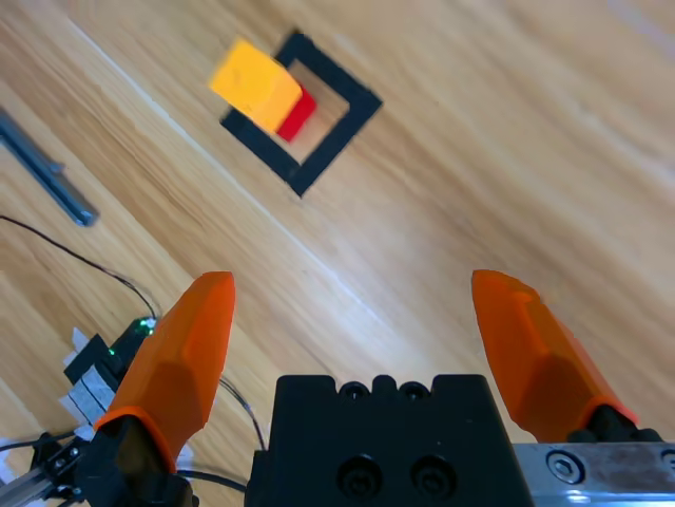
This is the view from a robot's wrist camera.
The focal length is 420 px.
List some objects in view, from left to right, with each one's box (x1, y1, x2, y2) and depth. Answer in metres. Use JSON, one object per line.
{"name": "orange block", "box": [210, 39, 303, 134], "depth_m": 0.271}
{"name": "black square frame", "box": [220, 31, 382, 198], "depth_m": 0.335}
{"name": "red block", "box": [276, 87, 316, 142], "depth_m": 0.324}

